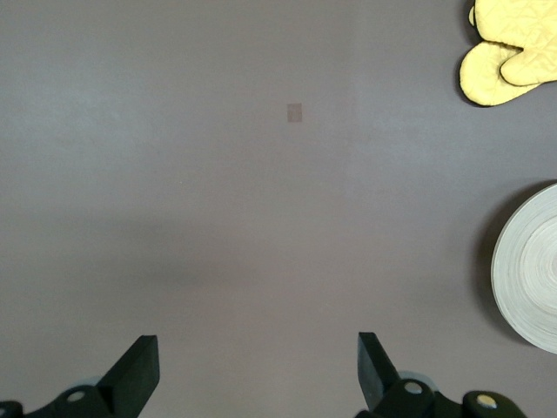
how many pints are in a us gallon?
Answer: there are 8 pints in a us gallon.
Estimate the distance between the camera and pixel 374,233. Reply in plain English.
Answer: Approximately 57.4 cm.
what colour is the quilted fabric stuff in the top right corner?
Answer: yellow
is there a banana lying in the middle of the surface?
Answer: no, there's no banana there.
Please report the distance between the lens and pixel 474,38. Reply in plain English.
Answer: Maybe 53.8 cm.
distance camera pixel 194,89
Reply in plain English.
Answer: Its depth is about 55.3 cm.
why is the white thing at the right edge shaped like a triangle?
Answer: it's round, not a triangle
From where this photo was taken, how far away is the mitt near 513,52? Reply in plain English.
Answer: It's roughly 53.0 cm from the lens.
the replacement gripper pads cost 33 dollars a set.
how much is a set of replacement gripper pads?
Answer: 33 dollars
